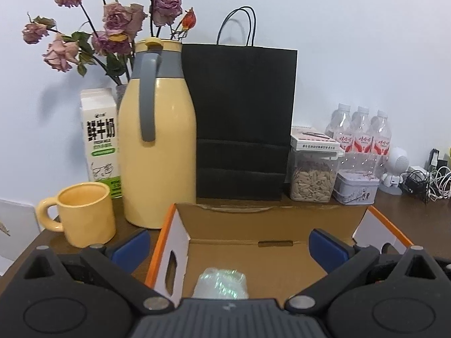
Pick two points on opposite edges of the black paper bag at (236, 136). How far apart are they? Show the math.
Actual span ≈ 32.3 cm
Edges: (234, 198), (240, 46)
Span in the image = √((240 - 234)² + (198 - 46)²) = 152 px
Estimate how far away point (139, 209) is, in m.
0.394
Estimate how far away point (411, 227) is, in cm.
43.3
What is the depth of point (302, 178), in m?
0.526
